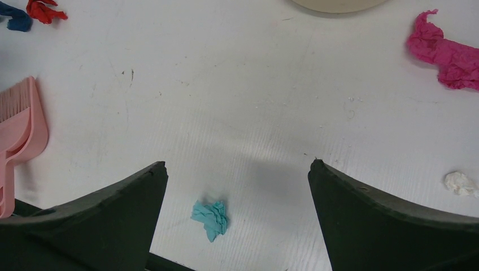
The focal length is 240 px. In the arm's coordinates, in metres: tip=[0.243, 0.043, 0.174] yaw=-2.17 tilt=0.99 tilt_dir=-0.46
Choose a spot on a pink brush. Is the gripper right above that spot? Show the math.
Pink brush: pixel (24, 132)
Spot straight below the gripper: (263, 162)
Gap right in the image ≈ -0.354 m
Gap up in the image ≈ 0.044 m
Image right, in the arm's axes = (cos(yaw), sin(yaw)) = (cos(-2.17), sin(-2.17)) = (-0.564, -0.826)
Image up, in the arm's axes = (-sin(yaw), cos(yaw)) = (0.826, -0.564)
Move = gap right × image right + gap up × image up = -0.354 × (-0.564, -0.826) + 0.044 × (0.826, -0.564) = (0.236, 0.268) m
New position = tip + move = (0.243, 0.043) + (0.236, 0.268) = (0.479, 0.311) m
Length of the move = √(0.236² + 0.268²) = 0.357 m
Lined up (within 0.02 m)? 0.357 ≥ 0.02, so no
